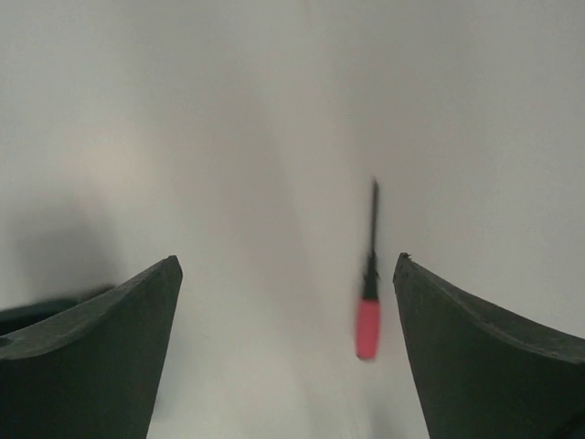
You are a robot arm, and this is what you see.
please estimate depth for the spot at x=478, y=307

3.8 inches.

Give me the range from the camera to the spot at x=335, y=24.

12.1 inches.

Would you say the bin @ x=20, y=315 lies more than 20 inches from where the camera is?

No.

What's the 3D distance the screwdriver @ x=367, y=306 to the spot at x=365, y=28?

9.0 inches.

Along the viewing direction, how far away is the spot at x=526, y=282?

12.9 inches.

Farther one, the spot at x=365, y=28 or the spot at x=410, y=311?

The spot at x=365, y=28.

